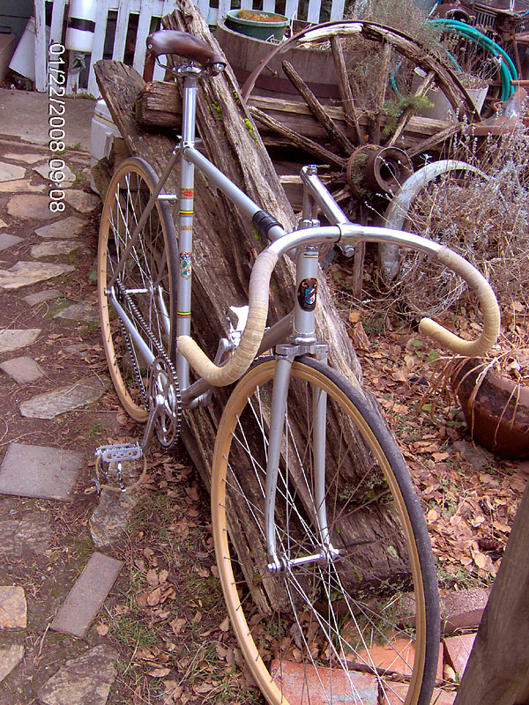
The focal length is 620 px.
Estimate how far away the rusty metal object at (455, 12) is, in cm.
640.2
